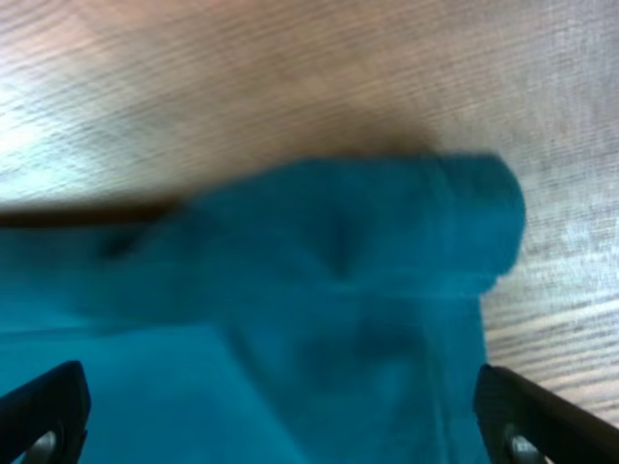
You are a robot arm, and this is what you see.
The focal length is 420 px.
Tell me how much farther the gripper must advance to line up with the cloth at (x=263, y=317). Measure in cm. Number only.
4.3

